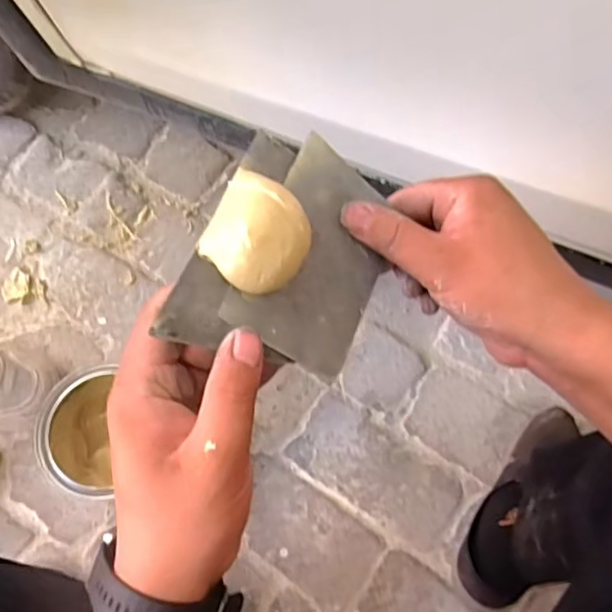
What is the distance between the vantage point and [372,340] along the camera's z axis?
85.5 cm

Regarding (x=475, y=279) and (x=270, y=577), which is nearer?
(x=475, y=279)

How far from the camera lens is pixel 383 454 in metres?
0.805

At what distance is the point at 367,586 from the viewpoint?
0.746 meters

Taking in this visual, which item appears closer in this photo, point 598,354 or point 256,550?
point 598,354

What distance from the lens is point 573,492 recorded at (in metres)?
0.543

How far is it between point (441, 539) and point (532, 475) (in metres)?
0.175

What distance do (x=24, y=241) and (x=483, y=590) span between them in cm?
82.7

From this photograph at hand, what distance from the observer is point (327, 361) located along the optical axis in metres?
0.311

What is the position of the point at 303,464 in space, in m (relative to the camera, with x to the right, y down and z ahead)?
(-0.004, 0.219, 0.799)

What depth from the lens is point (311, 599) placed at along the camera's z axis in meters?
0.741

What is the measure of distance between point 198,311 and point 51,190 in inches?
31.01

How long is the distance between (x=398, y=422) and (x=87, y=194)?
2.019 ft

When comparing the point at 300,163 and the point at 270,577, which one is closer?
the point at 300,163

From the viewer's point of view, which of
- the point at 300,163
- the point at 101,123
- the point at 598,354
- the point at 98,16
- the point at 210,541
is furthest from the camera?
the point at 101,123

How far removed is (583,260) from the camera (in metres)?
0.572

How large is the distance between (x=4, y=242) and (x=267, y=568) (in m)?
0.641

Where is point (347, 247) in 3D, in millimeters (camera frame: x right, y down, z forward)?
(24, -34, 335)

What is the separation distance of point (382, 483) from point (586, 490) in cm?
32.6

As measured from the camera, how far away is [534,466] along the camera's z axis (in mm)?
668

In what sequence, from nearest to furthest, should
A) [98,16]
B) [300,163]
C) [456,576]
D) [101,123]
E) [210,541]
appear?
1. [210,541]
2. [300,163]
3. [98,16]
4. [456,576]
5. [101,123]

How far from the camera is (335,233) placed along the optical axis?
1.096 ft

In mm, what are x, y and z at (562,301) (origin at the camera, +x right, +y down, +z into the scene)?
(129, -2, 289)
